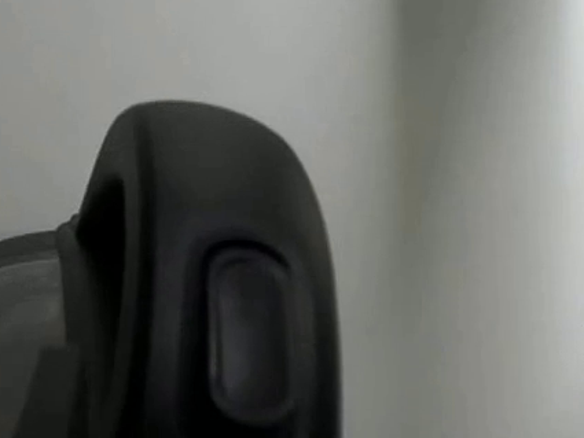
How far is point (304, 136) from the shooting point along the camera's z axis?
35.8 cm

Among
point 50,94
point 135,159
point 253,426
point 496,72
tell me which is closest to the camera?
point 253,426

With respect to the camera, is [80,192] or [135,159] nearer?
[135,159]

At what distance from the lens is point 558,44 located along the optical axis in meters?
0.374

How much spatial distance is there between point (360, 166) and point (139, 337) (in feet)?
0.716

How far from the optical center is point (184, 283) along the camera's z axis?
16.1cm

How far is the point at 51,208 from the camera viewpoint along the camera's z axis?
13.50 inches

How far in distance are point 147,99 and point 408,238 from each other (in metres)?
0.109

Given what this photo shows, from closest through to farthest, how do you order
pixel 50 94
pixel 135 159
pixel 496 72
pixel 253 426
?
pixel 253 426, pixel 135 159, pixel 50 94, pixel 496 72

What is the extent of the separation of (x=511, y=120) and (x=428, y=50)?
42 mm

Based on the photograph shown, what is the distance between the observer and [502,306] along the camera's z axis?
39.5cm

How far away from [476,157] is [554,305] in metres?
0.069

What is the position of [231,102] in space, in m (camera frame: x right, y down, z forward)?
(-0.021, -0.040, 0.348)

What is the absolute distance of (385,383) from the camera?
0.392 metres

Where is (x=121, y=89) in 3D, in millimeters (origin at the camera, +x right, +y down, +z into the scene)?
(-58, -44, 338)

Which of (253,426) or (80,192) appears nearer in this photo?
(253,426)

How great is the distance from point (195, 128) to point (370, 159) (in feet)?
0.597

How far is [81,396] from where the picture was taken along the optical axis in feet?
0.474

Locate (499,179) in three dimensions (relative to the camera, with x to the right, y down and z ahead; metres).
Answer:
(0.074, -0.014, 0.382)

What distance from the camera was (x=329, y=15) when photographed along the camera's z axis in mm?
350

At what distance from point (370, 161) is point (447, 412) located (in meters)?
0.107

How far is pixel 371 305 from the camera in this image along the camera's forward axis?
1.253ft

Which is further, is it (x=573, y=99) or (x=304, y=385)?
(x=573, y=99)
